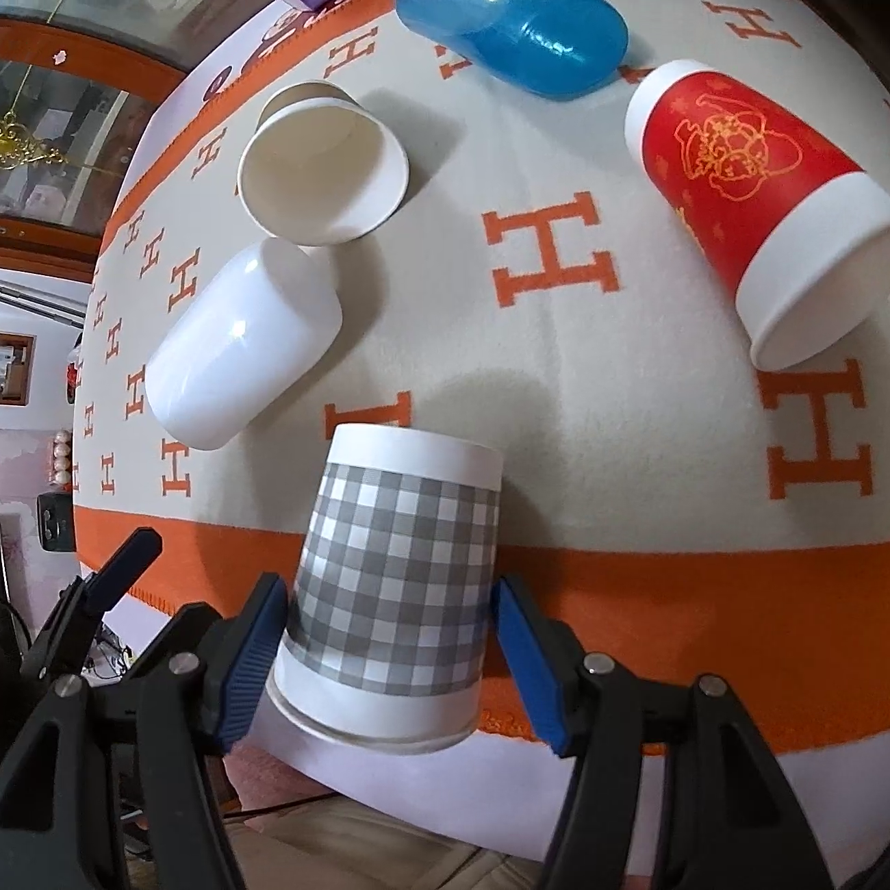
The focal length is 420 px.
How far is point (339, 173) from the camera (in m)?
0.154
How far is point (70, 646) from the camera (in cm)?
15.3
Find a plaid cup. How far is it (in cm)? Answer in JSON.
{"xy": [396, 561], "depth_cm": 10.0}
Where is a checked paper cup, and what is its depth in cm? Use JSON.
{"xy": [381, 650], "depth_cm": 9.6}
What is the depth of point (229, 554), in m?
0.232
